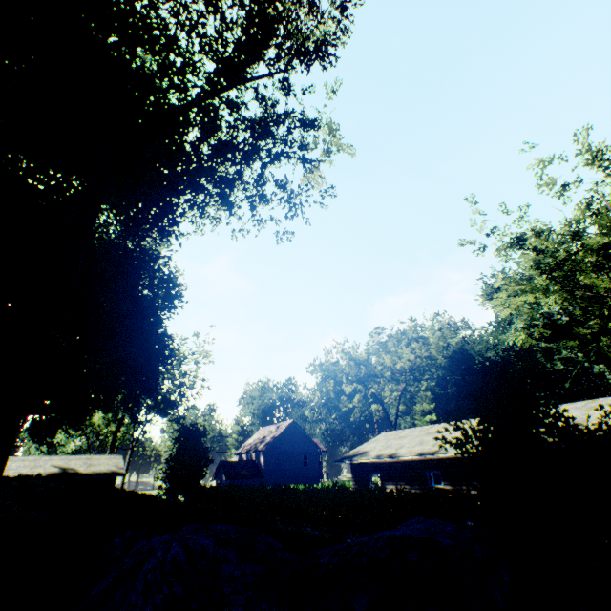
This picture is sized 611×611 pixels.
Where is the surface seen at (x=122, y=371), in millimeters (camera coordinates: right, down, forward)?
(-17027, 6180, 28453)

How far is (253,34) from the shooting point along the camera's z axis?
8266mm

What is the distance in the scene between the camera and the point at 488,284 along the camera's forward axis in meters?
62.6

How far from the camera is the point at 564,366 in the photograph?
4484cm

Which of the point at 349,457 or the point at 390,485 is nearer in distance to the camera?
the point at 390,485

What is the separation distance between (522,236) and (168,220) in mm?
29512

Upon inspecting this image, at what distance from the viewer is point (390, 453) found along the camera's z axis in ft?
68.9

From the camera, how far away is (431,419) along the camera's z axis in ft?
201

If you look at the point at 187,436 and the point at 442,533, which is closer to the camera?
the point at 442,533

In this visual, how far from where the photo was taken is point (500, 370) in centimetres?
546

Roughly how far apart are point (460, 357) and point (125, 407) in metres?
32.8

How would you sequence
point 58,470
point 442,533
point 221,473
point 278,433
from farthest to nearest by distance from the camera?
point 278,433, point 221,473, point 58,470, point 442,533

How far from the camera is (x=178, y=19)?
8.80 metres

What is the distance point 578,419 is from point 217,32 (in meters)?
22.5

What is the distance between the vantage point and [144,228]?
1939 centimetres

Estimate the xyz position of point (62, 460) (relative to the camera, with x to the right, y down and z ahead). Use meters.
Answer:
(-26.12, 16.68, 32.84)

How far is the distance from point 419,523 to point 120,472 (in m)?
36.8

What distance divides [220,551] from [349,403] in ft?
136

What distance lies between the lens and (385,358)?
41875 mm

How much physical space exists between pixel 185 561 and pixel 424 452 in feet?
61.0

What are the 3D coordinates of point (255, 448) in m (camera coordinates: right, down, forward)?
(-7.89, 22.45, 48.06)

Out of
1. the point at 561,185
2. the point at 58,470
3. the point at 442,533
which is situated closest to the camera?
the point at 442,533

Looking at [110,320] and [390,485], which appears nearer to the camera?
[390,485]
